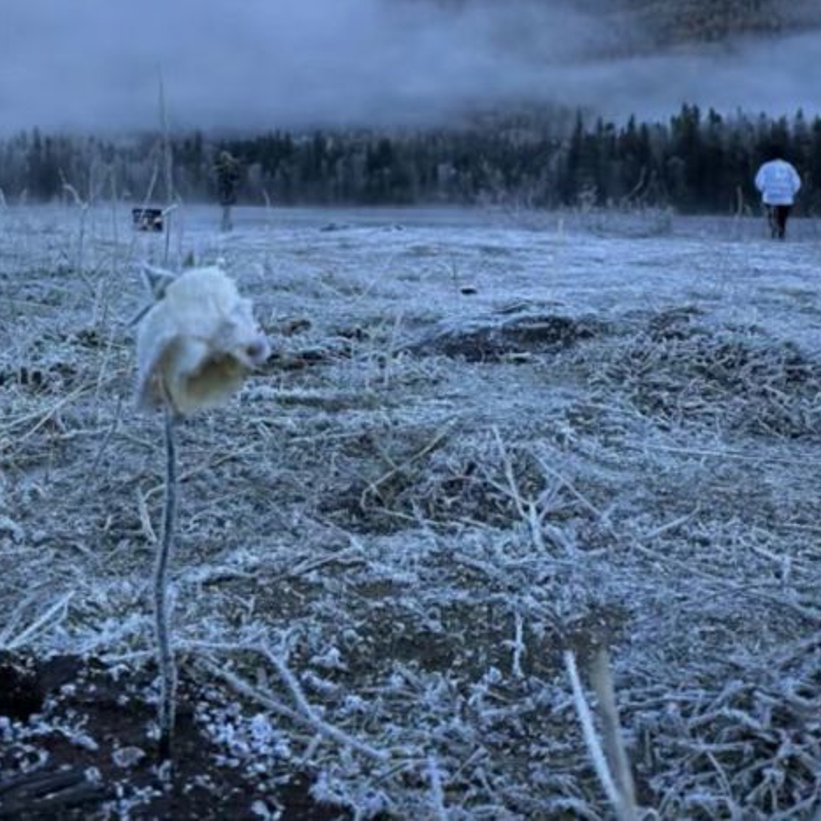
Tell me the distance from the viewpoint to the plant stem at pixel (164, 593). Measure in inches.
32.9 in
Tell me the distance from the viewpoint to the white fuzzy plant. Measure in inches.
30.9 in
distance the white fuzzy plant at pixel (187, 380) and the plant stem at pixel (164, 593)
Measure in inches.
4.7 in
